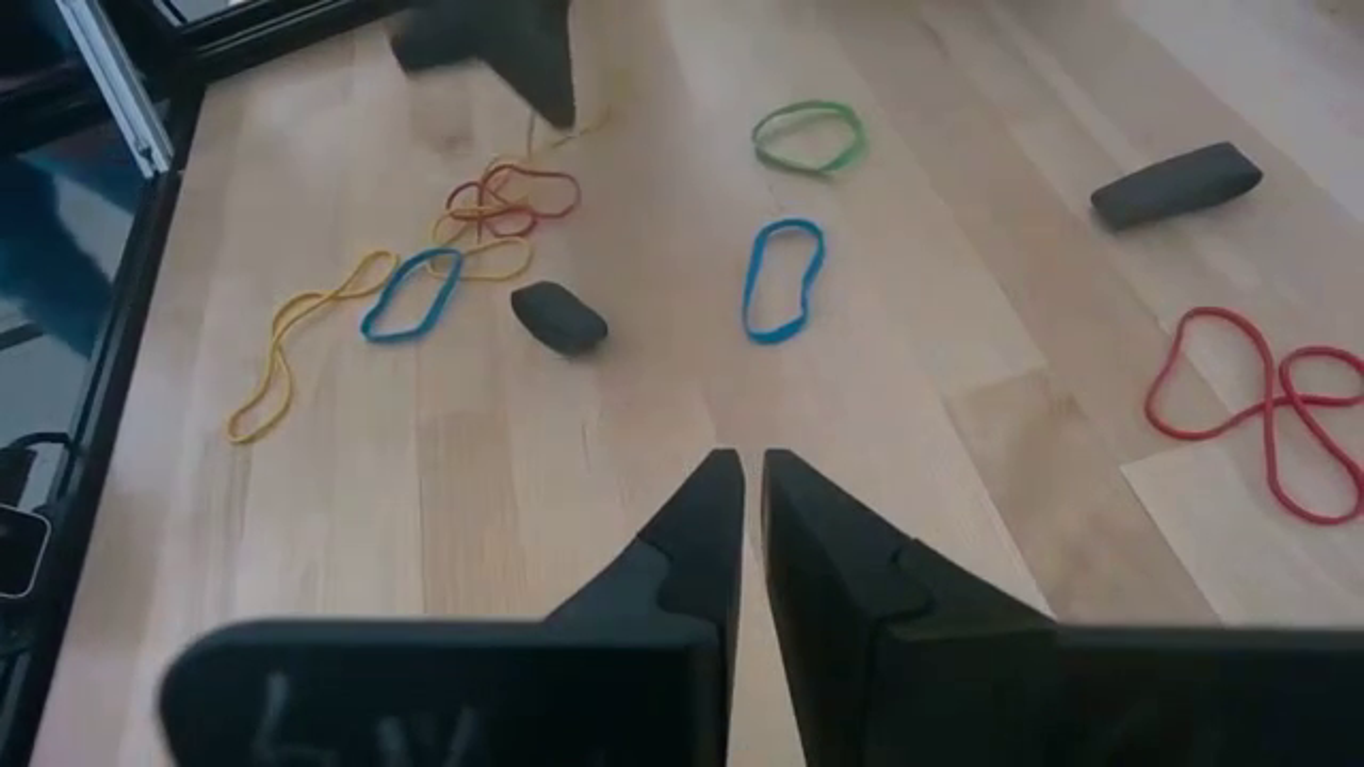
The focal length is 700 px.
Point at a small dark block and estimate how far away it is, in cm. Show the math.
Position in the image: (561, 320)
Endpoints: (539, 340), (575, 295)
Size in the image = √((575 − 539)² + (340 − 295)²) = 58 px
Physical size ≈ 2.8 cm
Depth = focal length × physical size ÷ size in the image = 700 × 2.8 ÷ 58 = 33.8 cm
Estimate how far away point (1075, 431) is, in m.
0.268
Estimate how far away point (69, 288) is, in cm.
46.6
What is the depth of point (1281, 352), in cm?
26.5
